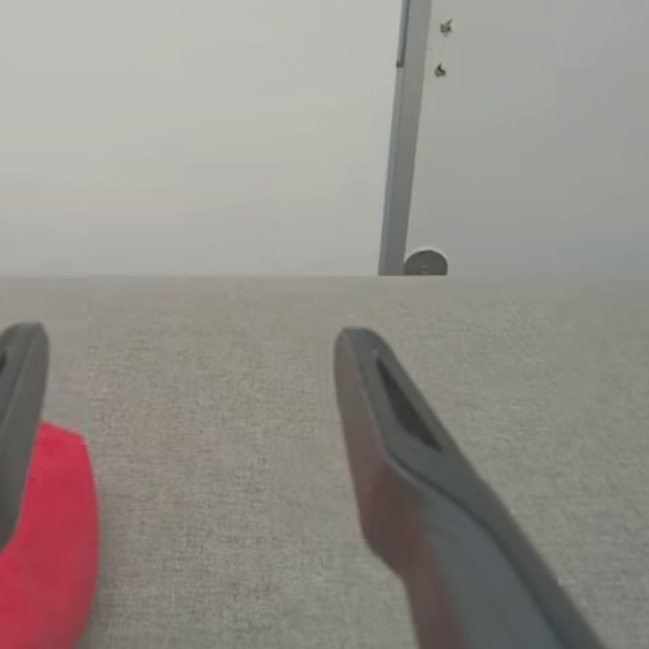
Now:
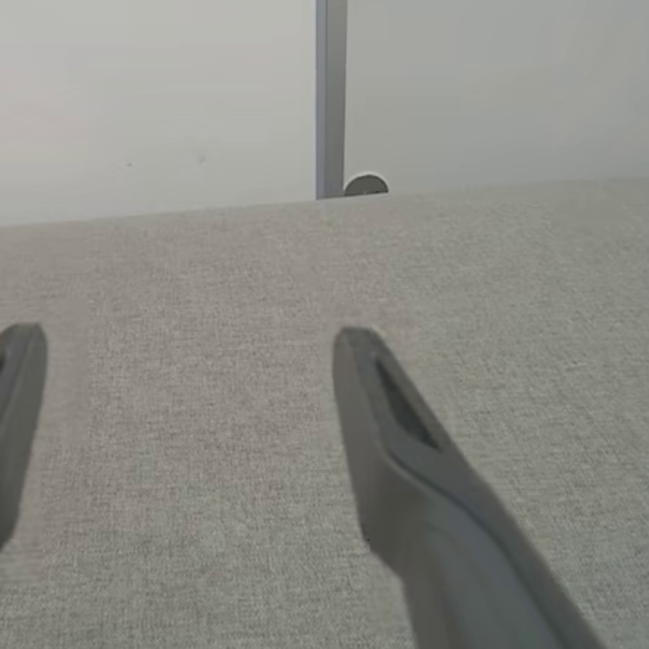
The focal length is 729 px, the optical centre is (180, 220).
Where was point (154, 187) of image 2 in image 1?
[224, 246]
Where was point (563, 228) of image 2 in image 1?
[621, 327]
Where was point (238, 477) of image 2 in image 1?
[316, 534]
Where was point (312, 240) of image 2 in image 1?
[382, 318]
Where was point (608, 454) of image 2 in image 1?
out of view
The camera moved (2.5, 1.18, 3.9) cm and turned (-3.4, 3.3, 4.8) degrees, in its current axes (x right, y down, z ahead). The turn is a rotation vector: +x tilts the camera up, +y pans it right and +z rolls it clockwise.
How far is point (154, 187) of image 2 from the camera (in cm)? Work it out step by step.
In image 1: (224, 246)
Lens distortion: small
With the camera's turn undone = (224, 246) rotated by (3.4, -3.3, -4.8) degrees = (182, 201)
Parallax in x = 182 − 154 = 28 px
Pixels from centre = 182 − 180 = 2 px
Depth = (focal length × move right − pixels from centre × move ahead) / parallax = (729 × 2.5 − 2 × 3.9) / 28 = (1822.5 − 7.8) / 28 = 1814.7 / 28 = 64.8 cm
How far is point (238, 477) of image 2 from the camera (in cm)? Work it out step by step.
In image 1: (316, 534)
Lens distortion: small
With the camera's turn undone = (316, 534) rotated by (3.4, -3.3, -4.8) degrees = (294, 471)
Parallax in x = 294 − 238 = 56 px
Pixels from centre = 294 − 180 = 114 px
Depth = (focal length × move right − pixels from centre × move ahead) / parallax = (729 × 2.5 − 114 × 3.9) / 56 = (1822.5 − 444.6) / 56 = 1377.9 / 56 = 24.6 cm
